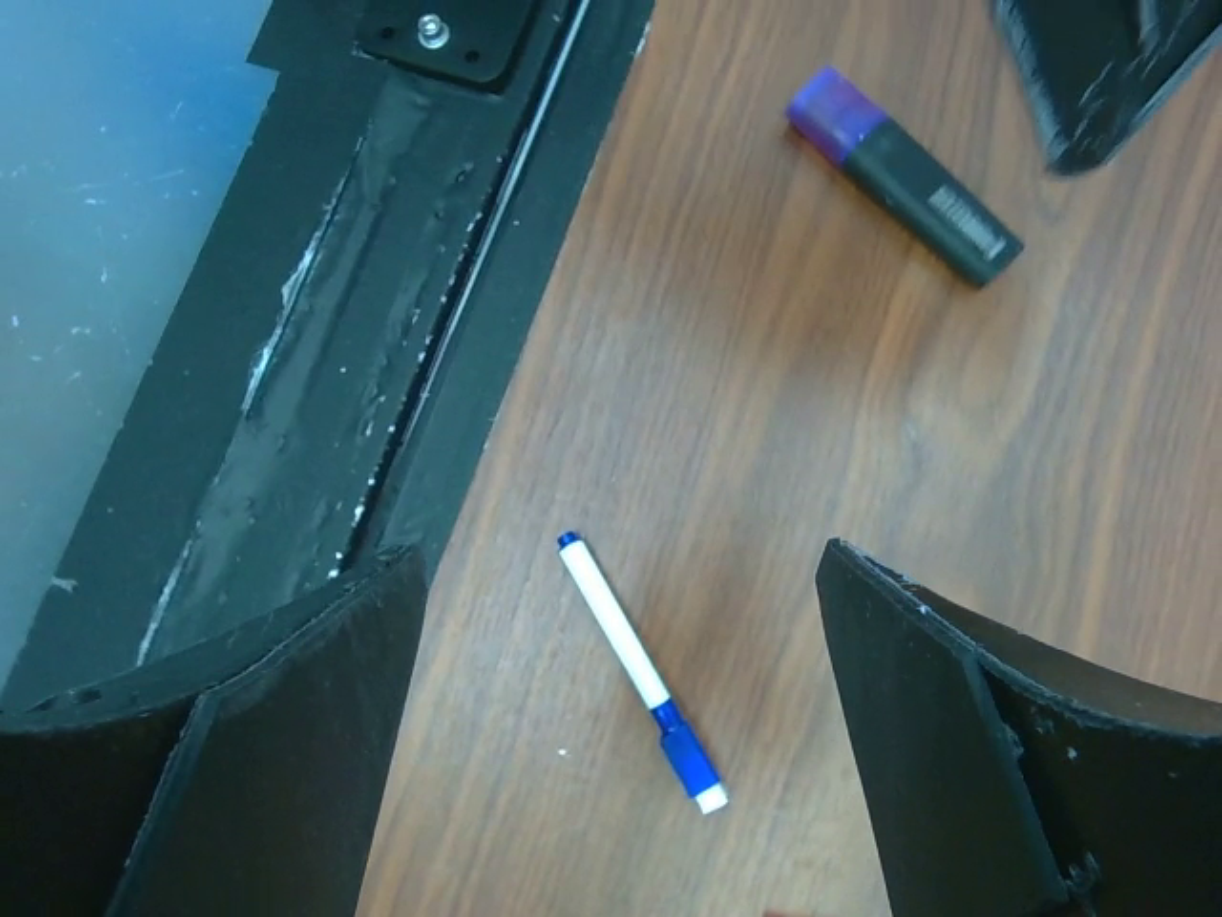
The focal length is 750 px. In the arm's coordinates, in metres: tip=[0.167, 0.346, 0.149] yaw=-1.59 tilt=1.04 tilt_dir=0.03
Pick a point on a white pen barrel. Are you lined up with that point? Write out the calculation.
White pen barrel: pixel (575, 554)
Going straight down, the gripper lands at: (651, 577)
Offset right in the picture ≈ -0.027 m
Offset up in the picture ≈ 0.007 m
Picture right, in the arm's axes = (cos(yaw), sin(yaw)) = (cos(-1.59), sin(-1.59)) = (-0.019, -1.000)
Picture up, in the arm's axes = (-sin(yaw), cos(yaw)) = (1.000, -0.019)
Move = offset right × picture right + offset up × picture up = -0.027 × (-0.019, -1.000) + 0.007 × (1.000, -0.019) = (0.008, 0.027) m
Target = tip + move = (0.167, 0.346) + (0.008, 0.027) = (0.175, 0.373) m
Distance to move = √(0.008² + 0.027²) = 0.028 m
Lined up (within 0.02 m)? 0.028 ≥ 0.02, so no
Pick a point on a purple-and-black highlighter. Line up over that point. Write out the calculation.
Purple-and-black highlighter: pixel (833, 113)
Going straight down, the gripper lands at: (651, 577)
Offset right in the picture ≈ 0.073 m
Offset up in the picture ≈ 0.176 m
Picture right, in the arm's axes = (cos(yaw), sin(yaw)) = (cos(-1.59), sin(-1.59)) = (-0.019, -1.000)
Picture up, in the arm's axes = (-sin(yaw), cos(yaw)) = (1.000, -0.019)
Move = offset right × picture right + offset up × picture up = 0.073 × (-0.019, -1.000) + 0.176 × (1.000, -0.019) = (0.175, -0.076) m
Target = tip + move = (0.167, 0.346) + (0.175, -0.076) = (0.342, 0.270) m
Distance to move = √(0.175² + (-0.076)²) = 0.191 m
Lined up before the move (within 0.02 m)? 0.191 ≥ 0.02, so no
